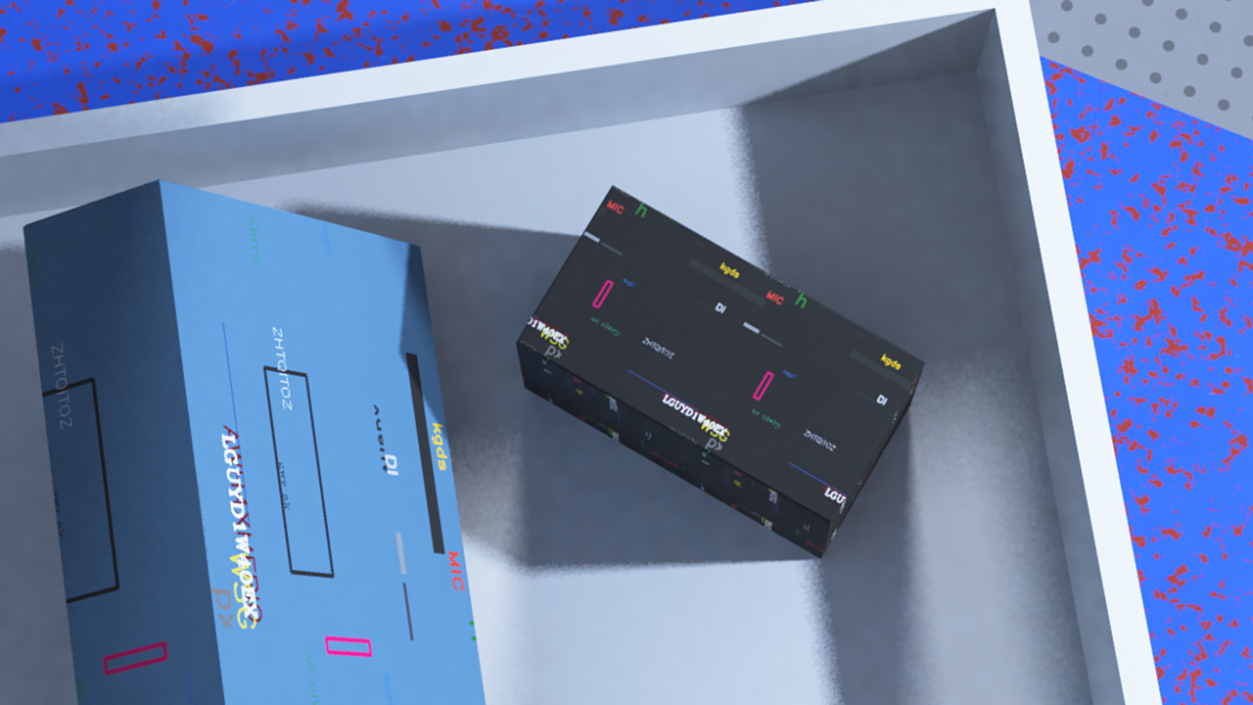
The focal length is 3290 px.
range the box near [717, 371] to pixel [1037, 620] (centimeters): 15.4
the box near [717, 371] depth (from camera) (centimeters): 110.6
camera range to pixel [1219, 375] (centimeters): 118.3
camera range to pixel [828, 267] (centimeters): 119.0
